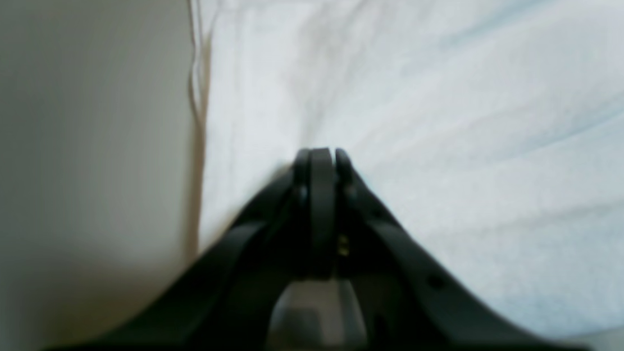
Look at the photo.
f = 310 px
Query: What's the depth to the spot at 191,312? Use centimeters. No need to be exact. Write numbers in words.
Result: six centimetres
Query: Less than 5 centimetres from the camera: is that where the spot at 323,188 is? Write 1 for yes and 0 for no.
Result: 0
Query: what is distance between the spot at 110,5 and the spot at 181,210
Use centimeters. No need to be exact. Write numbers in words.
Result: twelve centimetres
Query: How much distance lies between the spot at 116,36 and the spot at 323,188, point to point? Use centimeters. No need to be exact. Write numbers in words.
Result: fourteen centimetres
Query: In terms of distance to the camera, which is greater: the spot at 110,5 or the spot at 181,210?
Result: the spot at 110,5
